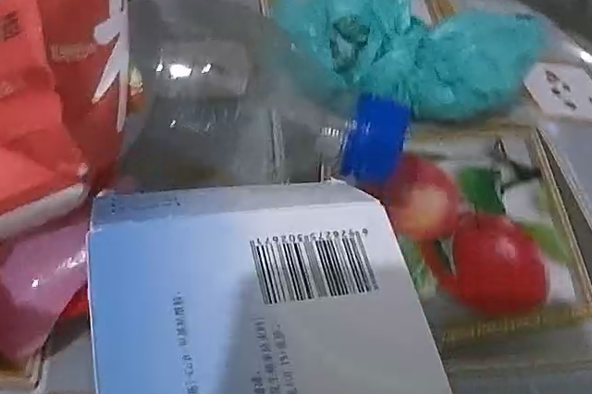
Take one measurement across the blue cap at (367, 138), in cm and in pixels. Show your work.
Physical size ≈ 1.9 cm
Endpoints: (347, 132), (403, 150)
Apparent size = √((403 − 347)² + (150 − 132)²) = 59 px
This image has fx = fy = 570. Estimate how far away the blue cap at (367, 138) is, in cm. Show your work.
Depth = focal length × physical size / apparent size = 570 × 1.9 / 59 = 18.4 cm
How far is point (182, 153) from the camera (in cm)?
21.8
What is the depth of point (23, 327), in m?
0.142
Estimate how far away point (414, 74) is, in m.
0.222
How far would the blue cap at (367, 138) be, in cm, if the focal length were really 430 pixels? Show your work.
Depth = focal length × physical size / apparent size = 430 × 1.9 / 59 = 13.8 cm
